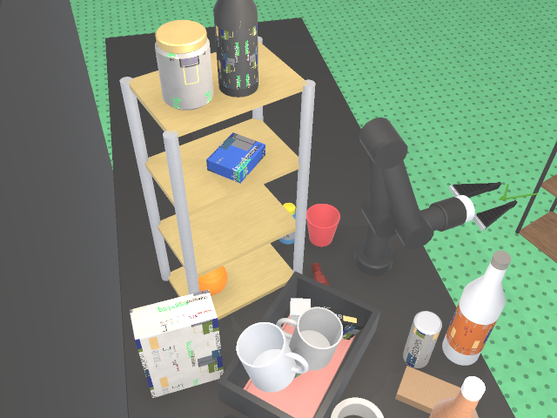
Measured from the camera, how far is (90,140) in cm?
192.8

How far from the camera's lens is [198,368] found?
111.3 cm

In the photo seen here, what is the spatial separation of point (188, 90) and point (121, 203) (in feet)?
2.308

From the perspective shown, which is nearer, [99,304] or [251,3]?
[251,3]

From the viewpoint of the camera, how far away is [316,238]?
138.3 cm

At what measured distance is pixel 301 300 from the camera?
1202 millimetres

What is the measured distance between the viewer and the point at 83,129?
178.4 cm

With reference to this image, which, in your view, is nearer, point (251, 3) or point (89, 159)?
point (251, 3)

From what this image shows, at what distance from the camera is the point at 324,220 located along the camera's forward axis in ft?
4.677

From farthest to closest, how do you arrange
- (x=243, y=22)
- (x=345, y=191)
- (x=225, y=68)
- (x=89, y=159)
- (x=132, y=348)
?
(x=89, y=159)
(x=345, y=191)
(x=132, y=348)
(x=225, y=68)
(x=243, y=22)

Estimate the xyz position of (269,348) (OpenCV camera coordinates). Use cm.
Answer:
(-1.8, 27.3, 114.3)

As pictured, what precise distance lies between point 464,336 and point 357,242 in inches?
14.74

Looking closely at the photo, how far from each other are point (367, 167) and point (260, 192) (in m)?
0.448

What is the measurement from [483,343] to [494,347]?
1194 millimetres

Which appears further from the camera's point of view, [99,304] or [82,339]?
[99,304]

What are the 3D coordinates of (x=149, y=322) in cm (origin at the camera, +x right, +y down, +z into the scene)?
(-22.3, 19.6, 100.7)

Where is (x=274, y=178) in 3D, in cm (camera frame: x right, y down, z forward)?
(-0.7, -5.6, 106.4)

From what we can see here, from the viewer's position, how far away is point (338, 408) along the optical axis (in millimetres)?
1074

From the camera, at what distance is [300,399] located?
1131 millimetres

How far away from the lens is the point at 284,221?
121.4 cm

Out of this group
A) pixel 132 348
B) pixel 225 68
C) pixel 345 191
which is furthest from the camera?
pixel 345 191

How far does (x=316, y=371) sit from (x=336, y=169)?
24.29 inches

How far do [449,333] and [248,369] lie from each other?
41.9cm
